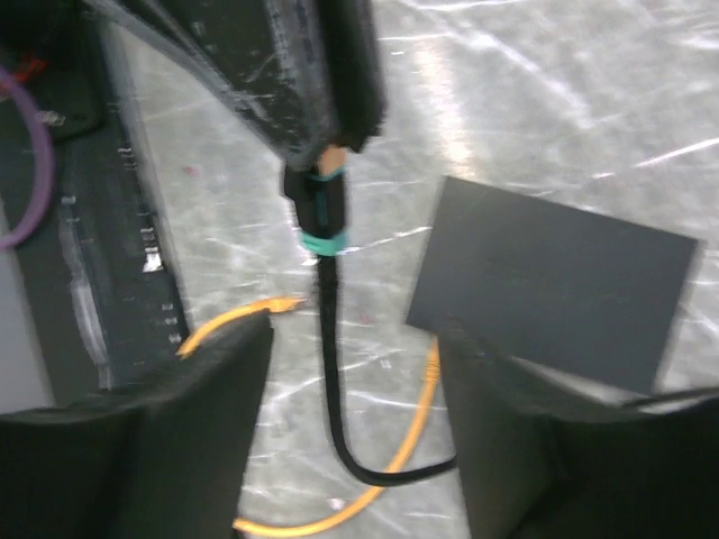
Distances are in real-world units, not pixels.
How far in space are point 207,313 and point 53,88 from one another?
0.713 feet

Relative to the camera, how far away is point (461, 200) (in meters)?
0.280

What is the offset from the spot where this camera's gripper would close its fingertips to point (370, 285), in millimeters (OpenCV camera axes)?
(7, -5, 165)

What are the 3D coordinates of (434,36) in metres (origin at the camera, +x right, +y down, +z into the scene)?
(0.046, -0.162, 0.308)

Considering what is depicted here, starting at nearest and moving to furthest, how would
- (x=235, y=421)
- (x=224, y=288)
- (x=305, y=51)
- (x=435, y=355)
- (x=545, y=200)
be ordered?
(x=305, y=51) → (x=235, y=421) → (x=545, y=200) → (x=435, y=355) → (x=224, y=288)

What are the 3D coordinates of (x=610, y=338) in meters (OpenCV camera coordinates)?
(0.148, 0.043, 0.267)

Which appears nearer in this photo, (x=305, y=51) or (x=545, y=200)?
(x=305, y=51)

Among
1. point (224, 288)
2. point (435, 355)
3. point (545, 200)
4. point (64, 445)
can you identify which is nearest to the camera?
point (64, 445)

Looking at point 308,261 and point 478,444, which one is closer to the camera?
point 478,444

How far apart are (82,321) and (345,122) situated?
1.135 feet

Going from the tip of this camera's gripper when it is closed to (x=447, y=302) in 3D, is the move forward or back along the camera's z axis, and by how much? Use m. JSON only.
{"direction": "forward", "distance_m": 0.132}

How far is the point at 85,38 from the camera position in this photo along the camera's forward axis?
34.4cm

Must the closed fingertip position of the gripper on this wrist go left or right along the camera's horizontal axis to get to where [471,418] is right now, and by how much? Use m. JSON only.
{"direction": "right", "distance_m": 0.027}

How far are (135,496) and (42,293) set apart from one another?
362mm

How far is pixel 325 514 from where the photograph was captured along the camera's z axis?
318 millimetres

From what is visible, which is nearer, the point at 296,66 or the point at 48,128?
the point at 296,66

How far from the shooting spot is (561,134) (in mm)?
296

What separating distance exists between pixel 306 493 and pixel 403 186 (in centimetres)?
23.2

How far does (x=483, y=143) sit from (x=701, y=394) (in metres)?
0.217

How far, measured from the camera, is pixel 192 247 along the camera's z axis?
0.334 m

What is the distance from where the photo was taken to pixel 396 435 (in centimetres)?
31.1

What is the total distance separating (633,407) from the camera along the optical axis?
28.8 cm

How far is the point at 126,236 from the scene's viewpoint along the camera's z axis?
34.0 cm

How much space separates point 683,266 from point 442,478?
0.207 m

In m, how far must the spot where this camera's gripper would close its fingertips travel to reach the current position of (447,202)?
0.155

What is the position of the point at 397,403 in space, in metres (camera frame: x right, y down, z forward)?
(0.021, 0.096, 0.311)

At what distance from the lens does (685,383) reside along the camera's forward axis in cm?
28.4
